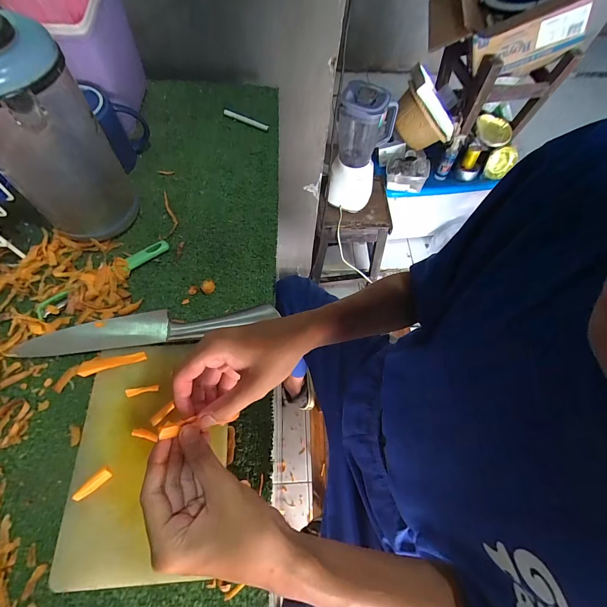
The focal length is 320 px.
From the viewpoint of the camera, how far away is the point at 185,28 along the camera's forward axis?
64.3 centimetres

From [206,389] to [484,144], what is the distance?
152.3cm

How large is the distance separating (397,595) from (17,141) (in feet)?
1.722

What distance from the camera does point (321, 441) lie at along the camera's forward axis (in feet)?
3.413

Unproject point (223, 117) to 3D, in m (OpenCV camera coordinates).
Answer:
(-0.146, -0.336, 0.581)

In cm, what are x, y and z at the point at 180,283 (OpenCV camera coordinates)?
(-16.4, -2.6, 42.8)

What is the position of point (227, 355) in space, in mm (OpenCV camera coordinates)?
(-62, 42, 261)

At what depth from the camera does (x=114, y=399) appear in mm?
344

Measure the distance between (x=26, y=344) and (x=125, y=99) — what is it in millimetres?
421

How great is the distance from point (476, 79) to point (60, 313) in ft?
4.585

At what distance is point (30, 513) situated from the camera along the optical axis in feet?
1.001

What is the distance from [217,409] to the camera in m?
0.260

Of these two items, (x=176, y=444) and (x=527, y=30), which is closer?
(x=176, y=444)

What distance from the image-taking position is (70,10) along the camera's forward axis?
41.9cm

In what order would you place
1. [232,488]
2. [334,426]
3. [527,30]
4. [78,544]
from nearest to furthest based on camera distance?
[232,488] → [78,544] → [334,426] → [527,30]

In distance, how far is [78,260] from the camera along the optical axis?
1.451ft

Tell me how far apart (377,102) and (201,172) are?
630mm

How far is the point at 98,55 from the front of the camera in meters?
0.477

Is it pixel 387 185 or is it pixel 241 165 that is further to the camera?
pixel 387 185

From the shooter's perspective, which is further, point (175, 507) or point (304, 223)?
point (304, 223)

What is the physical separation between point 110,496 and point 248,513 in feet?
0.537

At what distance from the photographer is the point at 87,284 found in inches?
16.07

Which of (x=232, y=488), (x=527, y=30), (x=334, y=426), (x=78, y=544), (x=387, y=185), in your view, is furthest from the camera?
(x=387, y=185)
